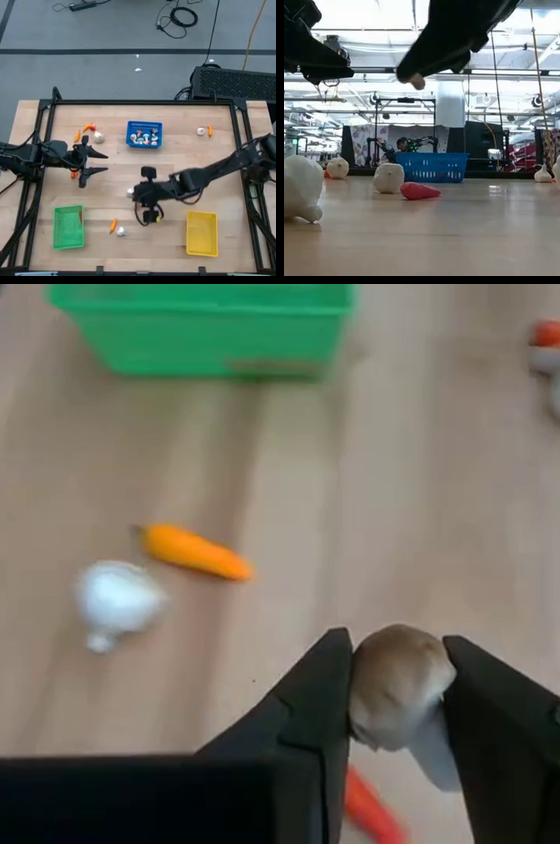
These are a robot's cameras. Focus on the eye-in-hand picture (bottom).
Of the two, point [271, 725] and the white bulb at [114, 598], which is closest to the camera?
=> Point [271, 725].
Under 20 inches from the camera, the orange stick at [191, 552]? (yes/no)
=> Yes.
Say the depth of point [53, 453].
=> About 293 millimetres.
